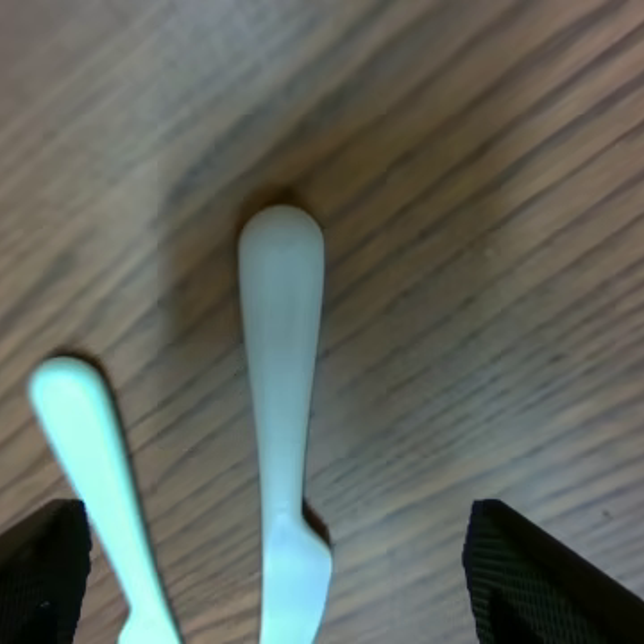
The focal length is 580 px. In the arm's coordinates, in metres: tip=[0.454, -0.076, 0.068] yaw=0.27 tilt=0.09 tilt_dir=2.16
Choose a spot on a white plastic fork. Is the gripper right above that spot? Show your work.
White plastic fork: at (70, 396)
Where the gripper would land: (275, 355)
Offset right in the image ≈ -0.060 m
Offset up in the image ≈ -0.015 m
Image right, in the arm's axes = (cos(yaw), sin(yaw)) = (cos(0.27), sin(0.27)) = (0.964, 0.267)
Image up, in the arm's axes = (-sin(yaw), cos(yaw)) = (-0.267, 0.964)
Move = offset right × image right + offset up × image up = -0.060 × (0.964, 0.267) + (-0.015) × (-0.267, 0.964) = (-0.054, -0.030) m
Goal = tip + move = (0.454, -0.076) + (-0.054, -0.030) = (0.400, -0.106) m
Length of the move = √((-0.054)² + (-0.030)²) = 0.062 m
Lined up (within 0.02 m)? 0.062 ≥ 0.02, so no
